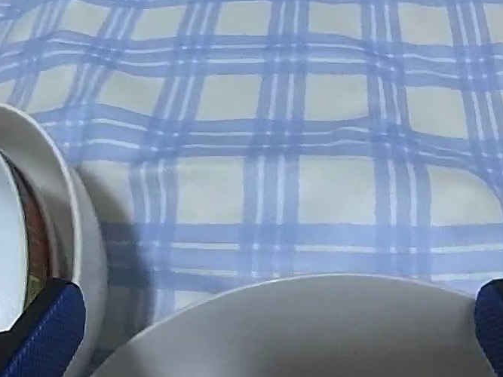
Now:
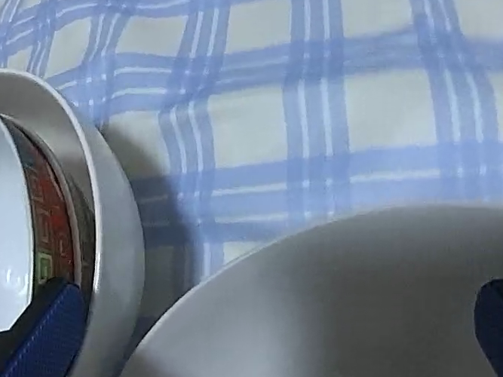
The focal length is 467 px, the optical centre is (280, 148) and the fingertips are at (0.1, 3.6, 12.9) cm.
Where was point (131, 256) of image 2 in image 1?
[96, 290]
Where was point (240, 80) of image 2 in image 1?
[207, 146]
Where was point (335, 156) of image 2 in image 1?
[284, 225]
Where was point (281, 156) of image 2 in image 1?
[237, 220]
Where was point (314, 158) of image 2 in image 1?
[266, 225]
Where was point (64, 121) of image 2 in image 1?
[50, 159]
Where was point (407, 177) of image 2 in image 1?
[346, 251]
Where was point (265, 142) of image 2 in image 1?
[223, 205]
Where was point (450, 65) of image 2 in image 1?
[395, 155]
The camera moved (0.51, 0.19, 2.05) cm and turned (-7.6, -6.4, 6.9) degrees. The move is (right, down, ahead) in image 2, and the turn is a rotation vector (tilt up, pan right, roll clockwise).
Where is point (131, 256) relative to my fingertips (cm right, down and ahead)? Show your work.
Match in image 1: (96, 290)
Lens distortion: too large to triangulate
Depth by eye ~ 12.8 cm
Right of the camera ~ -4.3 cm
Down from the camera ~ 3.1 cm
From the fingertips = (right, down, depth) - fingertips = (-4.3, 3.1, 12.8) - (0.1, 3.6, 12.9) = (-4.4, -0.5, -0.1) cm
Between the fingers? maybe
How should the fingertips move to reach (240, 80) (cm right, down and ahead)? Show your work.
Match in image 1: (207, 146)
Lens distortion: small
Without the rotation = (207, 146) rotated by (7.6, 6.4, -6.9) degrees = (256, 90)
Shift in x = 256 - 240 = 16 px
Pixels from centre = 256 - 280 = -24 px
Depth = (focal length * move right - pixels from centre * move ahead) / shift = (467 * 0.51 - (-24) * 2.05) / 16 = (238.17 - (-49.2)) / 16 = 287.37 / 16 = 18.0 cm
Right of the camera = (x - centre x) * depth / focal length = (240 - 280) * 18.0 / 467 = -1.5 cm
Down from the camera = (y - centre y) * depth / focal length = (80 - 148) * 18.0 / 467 = -2.6 cm
From the fingertips = (right, down, depth) - fingertips = (-1.5, -2.6, 18.0) - (0.1, 3.6, 12.9) = (-1.6, -6.2, 5.1) cm
Between the fingers? no
